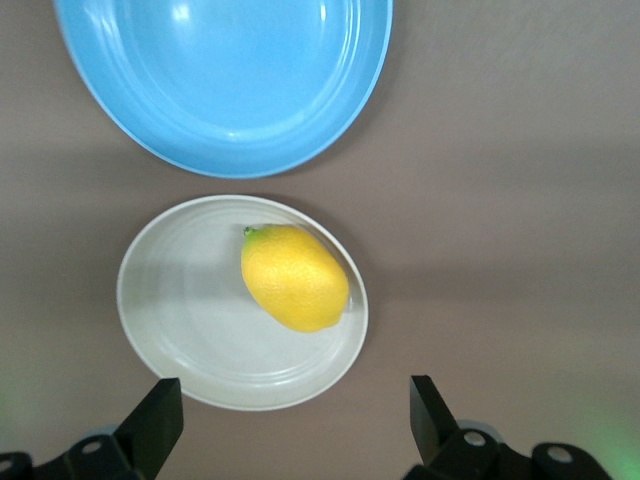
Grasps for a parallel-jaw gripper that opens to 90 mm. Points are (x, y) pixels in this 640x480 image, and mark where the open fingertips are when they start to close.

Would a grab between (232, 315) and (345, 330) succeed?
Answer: No

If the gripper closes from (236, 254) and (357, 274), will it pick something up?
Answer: Yes

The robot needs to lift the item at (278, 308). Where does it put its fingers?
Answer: [[260, 309], [335, 227]]

